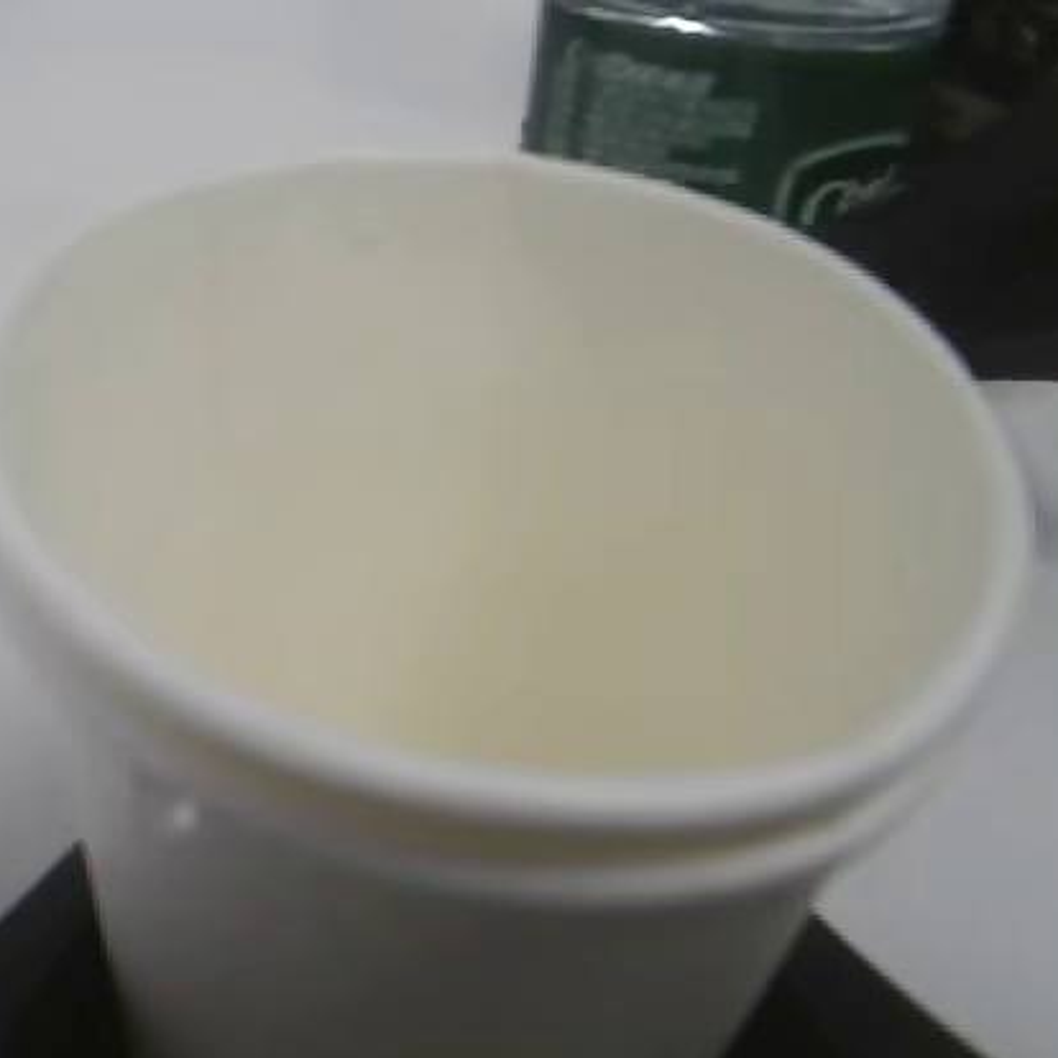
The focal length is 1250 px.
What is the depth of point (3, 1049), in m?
0.084
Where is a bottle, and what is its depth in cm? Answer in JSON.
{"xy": [775, 108], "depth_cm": 16.0}
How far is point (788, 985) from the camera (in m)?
0.094
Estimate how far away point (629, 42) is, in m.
0.157
